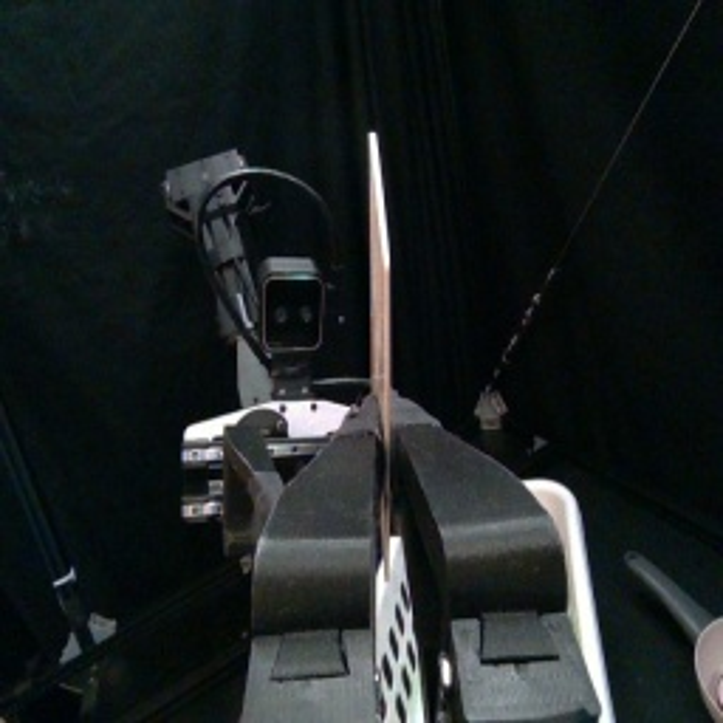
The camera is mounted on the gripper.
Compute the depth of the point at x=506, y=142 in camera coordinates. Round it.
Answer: 69 centimetres.
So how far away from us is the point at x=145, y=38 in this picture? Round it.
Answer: 62 centimetres.
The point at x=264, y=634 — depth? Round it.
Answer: 7 centimetres.
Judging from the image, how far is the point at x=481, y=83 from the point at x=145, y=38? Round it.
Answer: 50 centimetres.
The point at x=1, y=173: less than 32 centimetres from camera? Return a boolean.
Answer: False
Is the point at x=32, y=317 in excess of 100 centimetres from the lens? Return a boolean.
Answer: False
